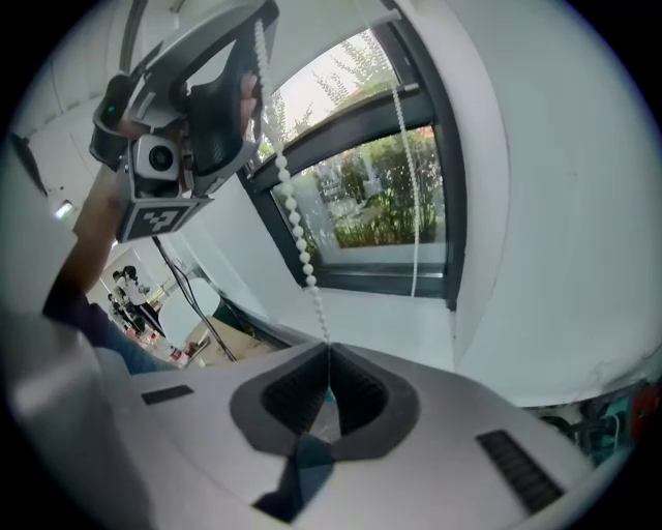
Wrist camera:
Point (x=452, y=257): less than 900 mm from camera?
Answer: Yes
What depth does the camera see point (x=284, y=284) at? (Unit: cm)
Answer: 82.1 cm
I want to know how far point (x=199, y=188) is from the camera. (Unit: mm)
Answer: 87 mm
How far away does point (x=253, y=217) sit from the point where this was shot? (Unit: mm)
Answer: 664 mm
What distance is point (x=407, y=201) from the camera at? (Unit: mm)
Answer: 543 mm
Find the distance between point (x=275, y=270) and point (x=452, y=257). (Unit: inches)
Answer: 29.4 in
